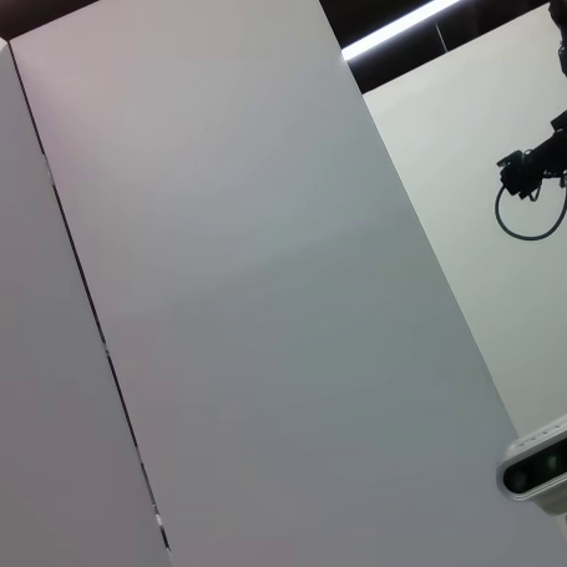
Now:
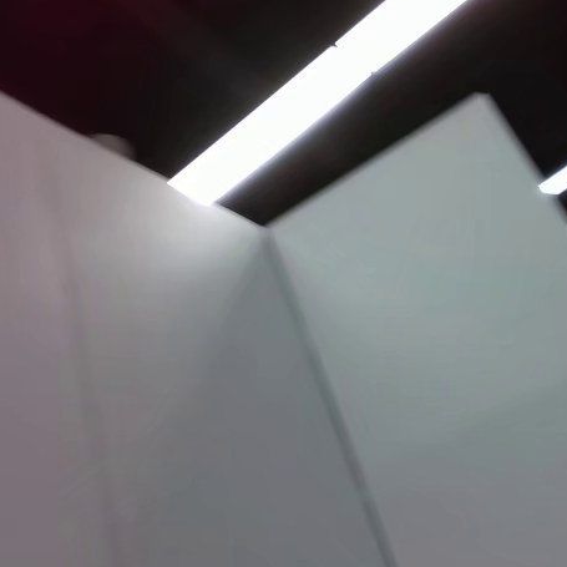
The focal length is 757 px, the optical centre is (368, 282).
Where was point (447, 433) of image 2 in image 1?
[205, 290]
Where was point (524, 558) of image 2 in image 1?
[270, 416]
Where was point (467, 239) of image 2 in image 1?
[245, 86]
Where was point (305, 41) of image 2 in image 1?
out of view
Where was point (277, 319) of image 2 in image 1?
[13, 149]
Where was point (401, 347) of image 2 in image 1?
[162, 196]
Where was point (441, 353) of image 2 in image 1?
[206, 206]
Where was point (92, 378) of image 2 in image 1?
out of view
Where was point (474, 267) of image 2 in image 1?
[249, 117]
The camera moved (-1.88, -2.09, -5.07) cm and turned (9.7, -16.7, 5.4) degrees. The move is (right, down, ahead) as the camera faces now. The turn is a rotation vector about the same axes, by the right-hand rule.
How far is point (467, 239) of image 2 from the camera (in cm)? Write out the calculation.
In image 1: (245, 86)
Lens distortion: small
Without the rotation = (245, 86) rotated by (-9.7, 16.7, -5.4) degrees = (456, 221)
Shift in y = 221 - 239 = -18 px
Pixels from centre = 221 - 282 = -61 px
Depth = (focal length * move down - pixels from centre * move ahead) / shift = (757 * (-2.09) - (-61) * (-5.07)) / (-18) = (-1582.13 - 309.27) / (-18) = -1891.4 / (-18) = 105.1 cm
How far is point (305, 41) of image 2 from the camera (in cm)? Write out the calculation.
In image 1: out of view, so can't triangulate
Estimated depth ~ 270.3 cm
